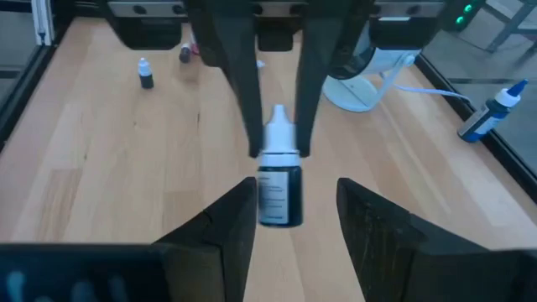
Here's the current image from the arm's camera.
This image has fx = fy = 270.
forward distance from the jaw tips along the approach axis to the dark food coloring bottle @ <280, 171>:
6 mm
